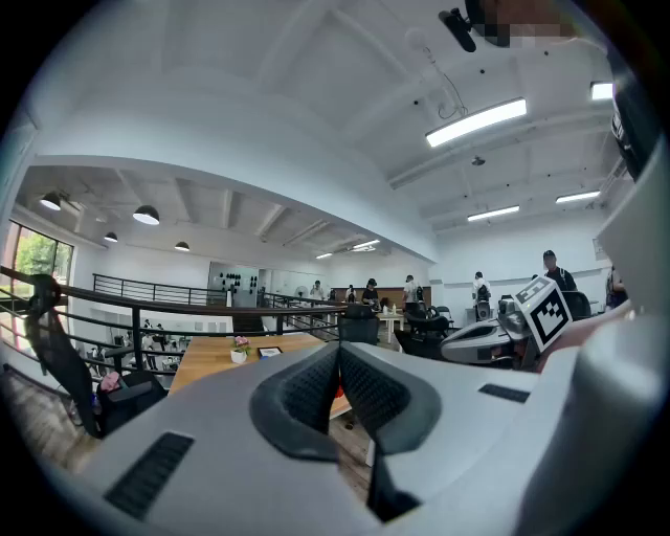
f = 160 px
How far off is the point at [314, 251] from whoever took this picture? 5.99 meters.
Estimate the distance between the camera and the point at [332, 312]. 1.79 meters.
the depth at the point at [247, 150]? 1.27 meters.
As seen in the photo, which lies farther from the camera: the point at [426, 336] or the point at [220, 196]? The point at [220, 196].
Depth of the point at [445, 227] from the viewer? 4.06 meters.
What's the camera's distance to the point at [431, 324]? 0.94 meters.
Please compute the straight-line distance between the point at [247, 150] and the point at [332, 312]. 1.99 meters.
